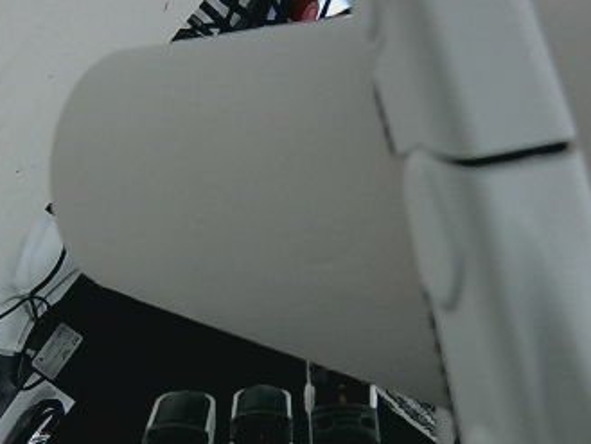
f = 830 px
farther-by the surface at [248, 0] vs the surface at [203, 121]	22.4 inches
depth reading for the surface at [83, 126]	6.5 inches
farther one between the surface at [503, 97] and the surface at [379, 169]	the surface at [379, 169]
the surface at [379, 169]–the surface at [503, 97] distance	1.5 inches
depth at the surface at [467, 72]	3.3 inches
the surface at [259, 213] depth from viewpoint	5.2 inches
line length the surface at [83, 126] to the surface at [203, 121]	1.4 inches
